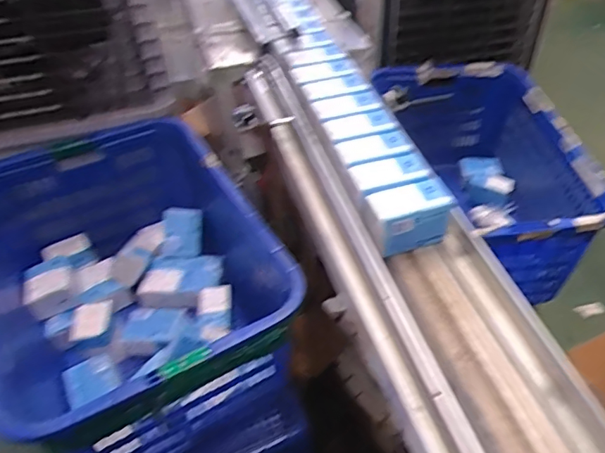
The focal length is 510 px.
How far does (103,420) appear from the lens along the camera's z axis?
0.820 meters

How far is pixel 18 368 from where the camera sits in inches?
49.52

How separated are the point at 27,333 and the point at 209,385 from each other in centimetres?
52.1

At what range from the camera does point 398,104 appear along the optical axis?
40.42 inches

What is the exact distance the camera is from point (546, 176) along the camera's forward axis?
135.7cm

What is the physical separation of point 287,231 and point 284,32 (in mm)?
438

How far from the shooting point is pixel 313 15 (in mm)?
1243

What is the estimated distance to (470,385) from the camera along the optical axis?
25.08 inches

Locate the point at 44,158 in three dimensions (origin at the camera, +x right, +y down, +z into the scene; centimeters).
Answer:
(-56.7, -15.4, 125.8)

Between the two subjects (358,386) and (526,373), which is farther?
(358,386)

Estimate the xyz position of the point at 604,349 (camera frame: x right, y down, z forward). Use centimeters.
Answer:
(42.4, 17.4, 66.7)

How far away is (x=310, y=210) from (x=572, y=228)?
562 millimetres

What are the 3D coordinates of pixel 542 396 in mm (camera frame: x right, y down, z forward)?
(305, 217, 617)

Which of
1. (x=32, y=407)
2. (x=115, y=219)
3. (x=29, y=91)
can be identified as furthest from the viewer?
(x=115, y=219)

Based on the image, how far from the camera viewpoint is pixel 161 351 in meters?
1.180

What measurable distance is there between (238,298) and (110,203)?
41.0 centimetres

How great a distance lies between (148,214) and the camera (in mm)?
1470

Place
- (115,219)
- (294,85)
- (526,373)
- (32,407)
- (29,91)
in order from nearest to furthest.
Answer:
(526,373) → (294,85) → (32,407) → (29,91) → (115,219)

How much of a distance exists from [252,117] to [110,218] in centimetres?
60.7

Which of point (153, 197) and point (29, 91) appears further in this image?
point (153, 197)

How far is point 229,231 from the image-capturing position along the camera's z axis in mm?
1343

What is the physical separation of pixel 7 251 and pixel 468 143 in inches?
52.00
